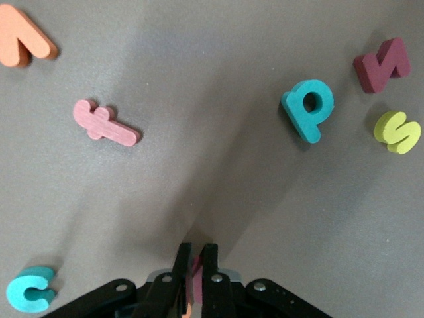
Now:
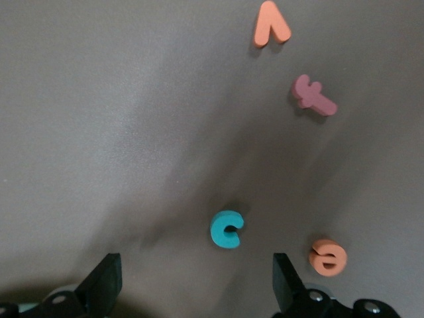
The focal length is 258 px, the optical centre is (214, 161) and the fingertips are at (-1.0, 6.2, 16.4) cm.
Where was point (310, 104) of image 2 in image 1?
[99, 136]
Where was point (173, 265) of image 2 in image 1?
out of view
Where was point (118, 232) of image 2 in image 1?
out of view
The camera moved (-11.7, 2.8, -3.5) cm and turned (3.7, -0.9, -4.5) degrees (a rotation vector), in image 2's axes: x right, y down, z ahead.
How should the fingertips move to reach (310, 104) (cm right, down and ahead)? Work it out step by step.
Match in image 1: (99, 136)
Lens distortion: small
With the camera's turn undone = (99, 136) rotated by (-3.7, 0.9, 4.5) degrees = (106, 144)
Disparity in x = 106 - 310 = -204 px
Pixels from centre = 106 - 214 = -108 px
Depth = (focal length · move right - pixels from centre · move ahead) / disparity = (258 · (-11.7) - (-108) · (-3.5)) / (-204) = (-3018.6 - 378) / (-204) = -3396.6 / (-204) = 16.6 cm
Right of the camera = (x - centre x) · depth / focal length = (310 - 214) · 16.6 / 258 = 6.2 cm
Down from the camera = (y - centre y) · depth / focal length = (104 - 161) · 16.6 / 258 = -3.7 cm
Offset = (right, down, depth) - fingertips = (6.2, -3.7, 16.6) - (-1.0, 6.2, 16.4) = (7.2, -9.9, 0.2) cm
Between the fingers? no
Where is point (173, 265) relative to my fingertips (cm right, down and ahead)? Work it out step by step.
Match in image 1: out of view, so can't triangulate
Depth by eye ≈ 18.2 cm
Right of the camera = (x - centre x) · depth / focal length = (173 - 214) · 18.2 / 258 = -2.9 cm
Down from the camera = (y - centre y) · depth / focal length = (265 - 161) · 18.2 / 258 = 7.3 cm
Offset = (right, down, depth) - fingertips = (-2.9, 7.3, 18.2) - (-1.0, 6.2, 16.4) = (-1.9, 1.1, 1.8) cm
Between the fingers? no
